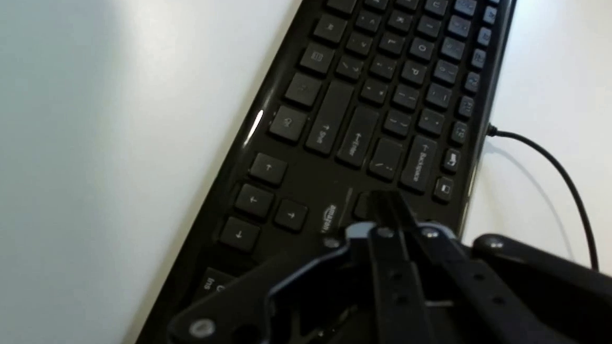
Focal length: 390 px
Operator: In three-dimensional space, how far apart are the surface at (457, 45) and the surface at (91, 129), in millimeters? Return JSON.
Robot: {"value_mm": 226}
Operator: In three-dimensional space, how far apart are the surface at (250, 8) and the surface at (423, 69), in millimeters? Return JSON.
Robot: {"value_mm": 119}
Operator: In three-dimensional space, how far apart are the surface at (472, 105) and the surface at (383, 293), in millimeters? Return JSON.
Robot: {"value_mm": 184}
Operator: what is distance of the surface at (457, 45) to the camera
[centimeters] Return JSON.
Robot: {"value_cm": 25.0}
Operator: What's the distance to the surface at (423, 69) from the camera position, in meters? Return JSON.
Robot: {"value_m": 0.240}
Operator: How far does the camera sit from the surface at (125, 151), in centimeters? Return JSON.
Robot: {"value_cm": 21.2}
